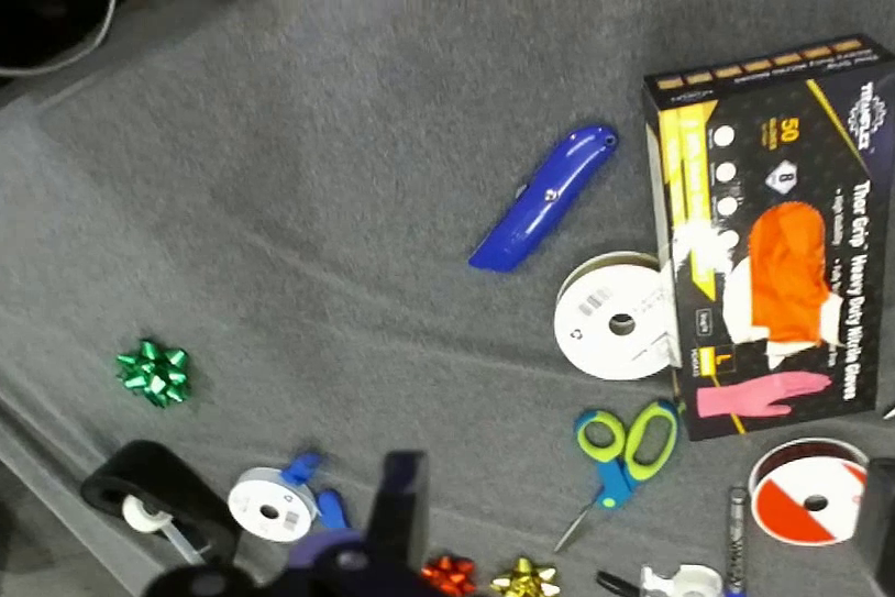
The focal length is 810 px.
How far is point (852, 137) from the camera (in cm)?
46.1
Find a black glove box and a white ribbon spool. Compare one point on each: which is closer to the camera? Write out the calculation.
Black glove box: pixel (781, 242), depth ~ 49.3 cm
White ribbon spool: pixel (610, 320), depth ~ 61.1 cm
Compare the depths: 49.3 < 61.1
Closer: black glove box
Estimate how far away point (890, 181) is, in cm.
47.9
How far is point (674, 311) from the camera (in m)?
0.535
